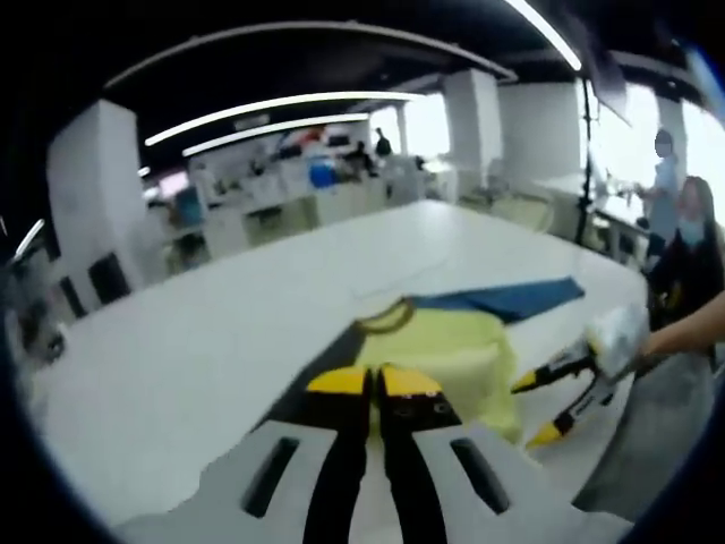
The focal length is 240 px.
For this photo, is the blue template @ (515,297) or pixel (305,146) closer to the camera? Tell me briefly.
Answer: The blue template @ (515,297) is closer.
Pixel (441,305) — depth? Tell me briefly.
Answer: Approximately 0.487 m.
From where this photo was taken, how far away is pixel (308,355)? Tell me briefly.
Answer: Roughly 0.403 m from the viewpoint.
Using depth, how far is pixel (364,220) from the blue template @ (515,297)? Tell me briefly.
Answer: That's roughly 0.780 m.
